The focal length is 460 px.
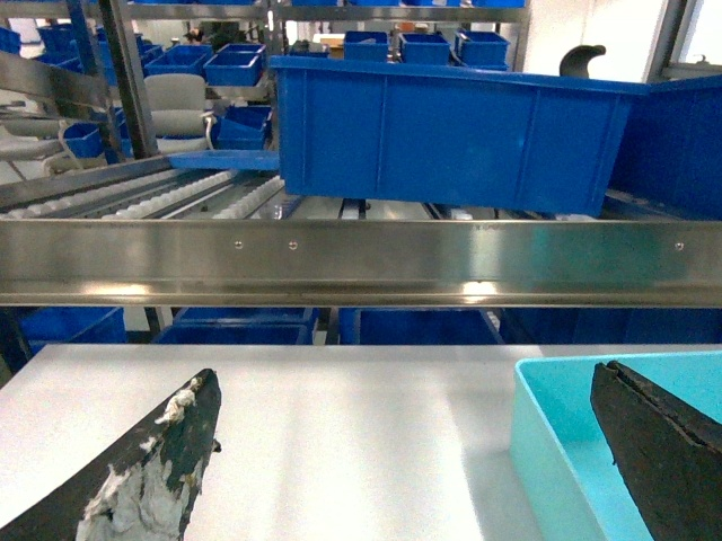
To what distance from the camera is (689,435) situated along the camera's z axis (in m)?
0.075

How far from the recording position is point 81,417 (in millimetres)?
463

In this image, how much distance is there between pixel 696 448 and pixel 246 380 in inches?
19.21

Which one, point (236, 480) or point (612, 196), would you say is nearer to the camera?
point (236, 480)

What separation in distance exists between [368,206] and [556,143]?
0.273 m

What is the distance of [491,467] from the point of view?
409mm

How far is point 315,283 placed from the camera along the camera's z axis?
0.490m

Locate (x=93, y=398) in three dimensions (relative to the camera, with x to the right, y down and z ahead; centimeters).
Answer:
(-29.9, 12.6, 48.9)

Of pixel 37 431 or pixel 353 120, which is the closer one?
pixel 37 431

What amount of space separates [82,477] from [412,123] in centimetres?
56.5

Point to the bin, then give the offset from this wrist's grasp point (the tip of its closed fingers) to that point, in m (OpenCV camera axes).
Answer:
(553,452), offset (0.117, 0.095, 0.213)

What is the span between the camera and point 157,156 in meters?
1.094

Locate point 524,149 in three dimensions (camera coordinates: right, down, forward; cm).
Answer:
(19.7, -17.2, 58.6)

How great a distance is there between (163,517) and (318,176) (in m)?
0.560

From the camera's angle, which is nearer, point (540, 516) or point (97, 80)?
point (540, 516)

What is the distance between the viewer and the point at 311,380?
0.515 metres

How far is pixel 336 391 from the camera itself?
0.497 m

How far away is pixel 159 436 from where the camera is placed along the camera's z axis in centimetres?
7.4
